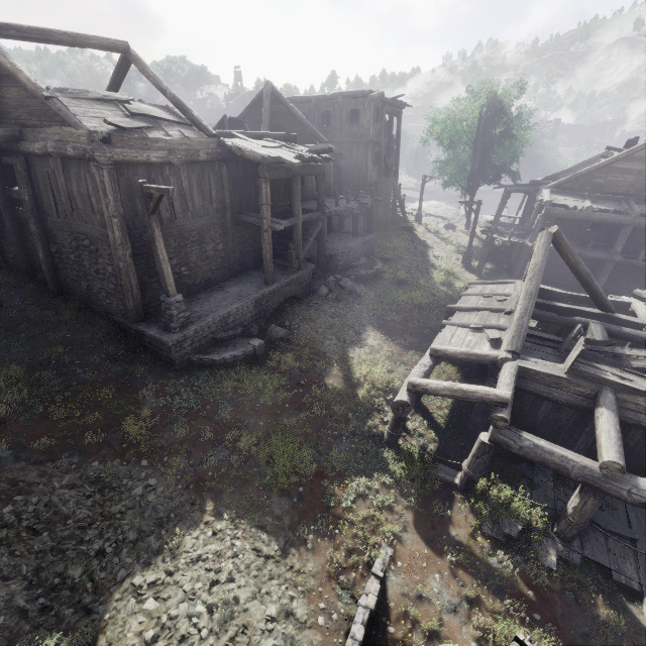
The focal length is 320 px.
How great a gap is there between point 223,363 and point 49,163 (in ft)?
29.3

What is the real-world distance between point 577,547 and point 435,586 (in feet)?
12.3

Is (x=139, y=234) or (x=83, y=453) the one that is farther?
(x=139, y=234)

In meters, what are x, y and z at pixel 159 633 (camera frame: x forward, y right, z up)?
(5.81, -2.93, -5.58)

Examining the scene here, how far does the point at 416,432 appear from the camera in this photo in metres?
10.6

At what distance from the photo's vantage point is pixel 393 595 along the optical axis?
6.66 metres

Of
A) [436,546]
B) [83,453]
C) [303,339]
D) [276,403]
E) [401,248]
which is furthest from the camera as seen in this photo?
[401,248]

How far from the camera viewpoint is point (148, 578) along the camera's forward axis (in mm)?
6391

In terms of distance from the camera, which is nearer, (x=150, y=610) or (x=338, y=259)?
(x=150, y=610)

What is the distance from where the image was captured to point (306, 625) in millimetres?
6141

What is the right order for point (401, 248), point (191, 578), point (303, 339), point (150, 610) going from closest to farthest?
point (150, 610), point (191, 578), point (303, 339), point (401, 248)

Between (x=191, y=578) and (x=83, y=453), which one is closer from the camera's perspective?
(x=191, y=578)

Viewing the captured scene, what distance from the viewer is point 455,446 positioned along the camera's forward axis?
10.2 meters

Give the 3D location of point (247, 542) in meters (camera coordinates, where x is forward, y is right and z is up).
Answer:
(7.23, -1.68, -4.92)

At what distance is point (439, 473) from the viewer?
9.23m

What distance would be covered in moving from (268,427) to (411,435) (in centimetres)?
458

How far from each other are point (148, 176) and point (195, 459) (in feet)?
30.9

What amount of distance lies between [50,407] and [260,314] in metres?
7.57

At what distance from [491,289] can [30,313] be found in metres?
20.0

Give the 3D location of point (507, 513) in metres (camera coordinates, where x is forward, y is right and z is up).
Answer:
(7.96, 4.54, -4.69)

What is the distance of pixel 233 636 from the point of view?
5910 mm

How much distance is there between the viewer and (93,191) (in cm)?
1021

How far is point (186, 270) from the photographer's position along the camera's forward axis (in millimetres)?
13242
